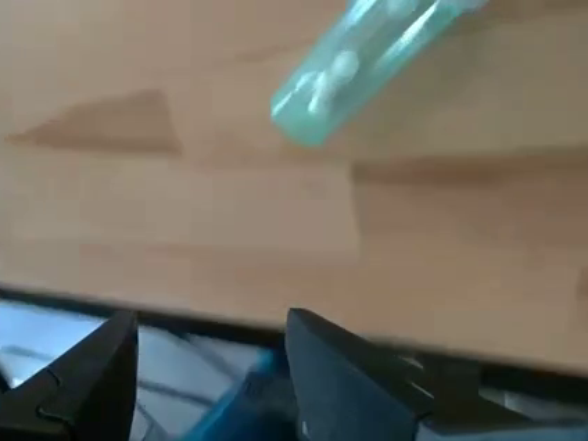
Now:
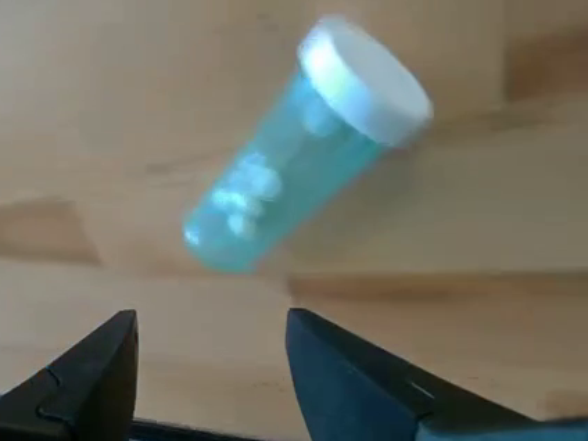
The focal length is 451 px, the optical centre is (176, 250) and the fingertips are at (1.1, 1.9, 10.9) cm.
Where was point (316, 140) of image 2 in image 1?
[396, 19]
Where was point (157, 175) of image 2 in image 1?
[244, 61]
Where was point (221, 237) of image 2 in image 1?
[299, 120]
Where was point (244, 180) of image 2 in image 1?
[325, 63]
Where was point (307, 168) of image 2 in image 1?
[383, 46]
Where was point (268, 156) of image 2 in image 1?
[348, 37]
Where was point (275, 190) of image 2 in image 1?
[352, 70]
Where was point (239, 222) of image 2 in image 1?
[316, 104]
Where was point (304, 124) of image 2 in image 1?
[387, 4]
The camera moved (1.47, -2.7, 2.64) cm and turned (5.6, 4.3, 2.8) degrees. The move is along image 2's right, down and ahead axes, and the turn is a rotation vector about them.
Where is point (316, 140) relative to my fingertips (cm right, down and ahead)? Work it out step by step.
Same point in image 1: (396, 19)
Lens distortion: small
With the camera's turn undone = (396, 19) rotated by (-5.6, -4.3, -2.8) degrees = (338, 70)
Disparity in y = 70 − 140 = -70 px
Pixels from centre = 70 − 250 = -180 px
Depth = (focal length × move down − pixels from centre × move ahead) ÷ disparity = (451 × (-2.7) − (-180) × 2.64) ÷ (-70) = (-1217.7 − (-475.2)) ÷ (-70) = -742.5 ÷ (-70) = 10.6 cm
Right of the camera = (x − centre x) × depth ÷ focal length = (316 − 176) × 10.6 ÷ 451 = 3.3 cm
Down from the camera = (y − centre y) × depth ÷ focal length = (140 − 250) × 10.6 ÷ 451 = -2.6 cm
Offset = (right, down, depth) − fingertips = (3.3, -2.6, 10.6) − (1.1, 1.9, 10.9) = (2.2, -4.5, -0.3) cm
Between the fingers? no
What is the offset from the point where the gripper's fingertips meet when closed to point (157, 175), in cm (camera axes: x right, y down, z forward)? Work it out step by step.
Same point in image 1: (244, 61)
Lens distortion: small
With the camera's turn undone = (244, 61) rotated by (-5.6, -4.3, -2.8) degrees = (200, 110)
Disparity in y = 110 − 175 = -65 px
Pixels from centre = 110 − 250 = -140 px
Depth = (focal length × move down − pixels from centre × move ahead) ÷ disparity = (451 × (-2.7) − (-140) × 2.64) ÷ (-65) = (-1217.7 − (-369.6)) ÷ (-65) = -848.1 ÷ (-65) = 13.0 cm
Right of the camera = (x − centre x) × depth ÷ focal length = (157 − 176) × 13.0 ÷ 451 = -0.5 cm
Down from the camera = (y − centre y) × depth ÷ focal length = (175 − 250) × 13.0 ÷ 451 = -2.2 cm
Offset = (right, down, depth) − fingertips = (-0.5, -2.2, 13.0) − (1.1, 1.9, 10.9) = (-1.6, -4.1, 2.1) cm
Between the fingers? no
